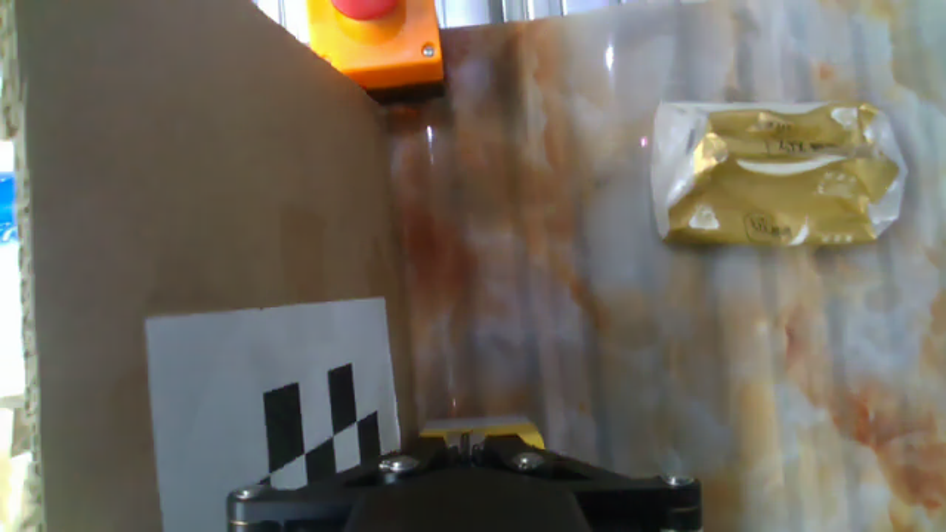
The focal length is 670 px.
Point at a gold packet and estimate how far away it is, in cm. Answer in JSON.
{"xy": [747, 191], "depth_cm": 40.6}
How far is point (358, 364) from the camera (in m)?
0.336
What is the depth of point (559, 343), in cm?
43.2
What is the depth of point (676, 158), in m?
0.399
